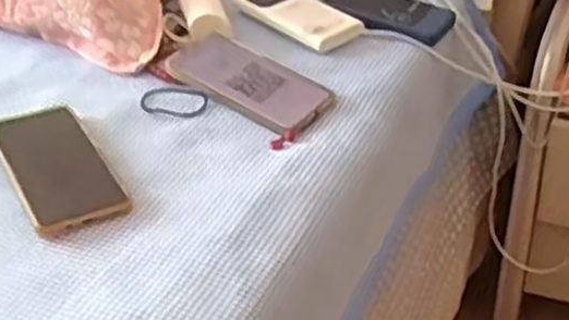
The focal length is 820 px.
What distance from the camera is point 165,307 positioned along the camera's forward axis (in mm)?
581

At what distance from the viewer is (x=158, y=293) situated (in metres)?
0.592

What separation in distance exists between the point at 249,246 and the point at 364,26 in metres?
0.353

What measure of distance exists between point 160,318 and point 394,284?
322 millimetres

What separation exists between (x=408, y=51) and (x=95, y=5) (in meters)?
0.331

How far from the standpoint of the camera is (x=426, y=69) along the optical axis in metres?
0.893

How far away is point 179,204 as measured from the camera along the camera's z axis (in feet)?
2.219

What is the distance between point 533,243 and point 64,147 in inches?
24.33

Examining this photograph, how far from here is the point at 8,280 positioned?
0.609 metres

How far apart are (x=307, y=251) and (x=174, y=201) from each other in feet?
0.384

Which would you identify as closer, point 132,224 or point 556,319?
point 132,224

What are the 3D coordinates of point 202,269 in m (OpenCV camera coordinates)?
(-0.062, 0.082, 0.615)

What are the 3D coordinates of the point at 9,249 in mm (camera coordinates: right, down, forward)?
(-210, 69, 635)

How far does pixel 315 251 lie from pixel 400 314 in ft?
0.728

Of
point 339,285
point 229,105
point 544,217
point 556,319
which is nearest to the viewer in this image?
point 339,285

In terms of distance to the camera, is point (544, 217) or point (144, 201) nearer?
point (144, 201)

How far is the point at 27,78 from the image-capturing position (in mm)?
839

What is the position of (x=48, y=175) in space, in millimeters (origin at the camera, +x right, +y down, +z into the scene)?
(-197, 13, 694)

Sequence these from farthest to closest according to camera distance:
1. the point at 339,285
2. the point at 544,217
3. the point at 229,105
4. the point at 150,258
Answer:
the point at 544,217 > the point at 229,105 > the point at 339,285 > the point at 150,258

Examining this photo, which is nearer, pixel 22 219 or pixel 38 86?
pixel 22 219

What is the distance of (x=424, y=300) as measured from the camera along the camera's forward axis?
0.908 m

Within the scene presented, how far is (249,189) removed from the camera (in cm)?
69.3

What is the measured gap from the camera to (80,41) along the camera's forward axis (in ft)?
2.881
